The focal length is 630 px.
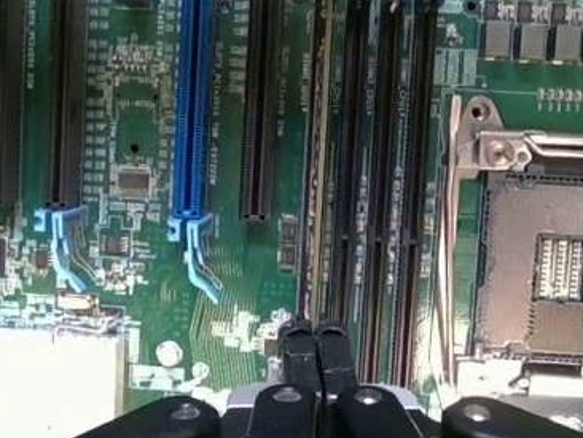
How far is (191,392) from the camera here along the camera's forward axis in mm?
207

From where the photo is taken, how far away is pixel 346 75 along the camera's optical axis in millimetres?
190

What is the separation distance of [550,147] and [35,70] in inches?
6.39

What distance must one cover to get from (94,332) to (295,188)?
78 millimetres

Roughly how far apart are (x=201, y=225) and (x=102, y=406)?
0.068 metres

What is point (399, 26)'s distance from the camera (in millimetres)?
187

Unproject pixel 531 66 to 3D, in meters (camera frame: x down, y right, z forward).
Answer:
(-0.047, 0.073, 0.192)

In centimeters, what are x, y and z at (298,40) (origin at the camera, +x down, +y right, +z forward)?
(-5.5, 0.2, 19.1)

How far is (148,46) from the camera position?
19.3 cm

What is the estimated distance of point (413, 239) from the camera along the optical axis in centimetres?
19.6

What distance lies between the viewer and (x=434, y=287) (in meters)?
0.199

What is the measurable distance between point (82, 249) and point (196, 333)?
1.81 inches

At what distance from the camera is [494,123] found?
19.3 centimetres

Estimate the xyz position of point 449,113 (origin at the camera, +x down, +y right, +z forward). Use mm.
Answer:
(-33, 49, 193)

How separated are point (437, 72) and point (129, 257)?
0.113 m

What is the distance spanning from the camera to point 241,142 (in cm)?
19.6

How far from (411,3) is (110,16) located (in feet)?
0.308

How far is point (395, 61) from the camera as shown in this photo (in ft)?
0.619
